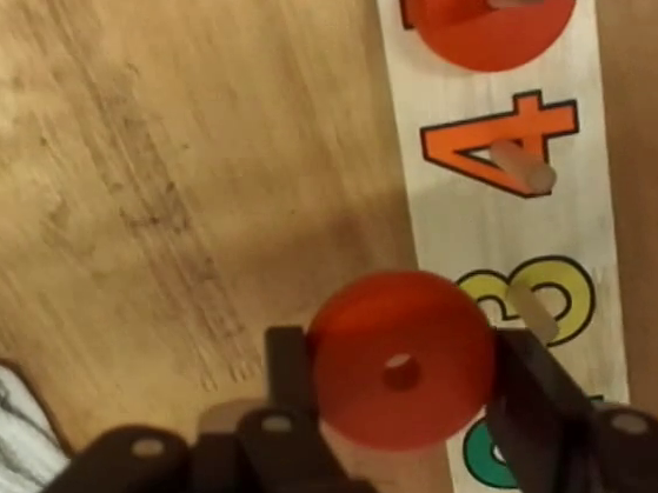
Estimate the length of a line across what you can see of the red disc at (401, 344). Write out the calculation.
True size ≈ 3.4 cm
Edges: (392, 271), (415, 448)
Size in pixels = sqrt((415 - 392)^2 + (448 - 271)^2) = 178 px
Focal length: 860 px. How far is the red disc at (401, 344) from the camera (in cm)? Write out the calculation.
Depth = focal length * true size / size in pixels = 860 * 3.4 / 178 = 16.4 cm
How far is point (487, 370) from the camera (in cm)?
16.4
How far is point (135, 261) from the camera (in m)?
0.263
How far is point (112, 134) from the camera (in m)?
0.253
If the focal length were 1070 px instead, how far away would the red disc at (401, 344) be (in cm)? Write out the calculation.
Depth = focal length * true size / size in pixels = 1070 * 3.4 / 178 = 20.4 cm
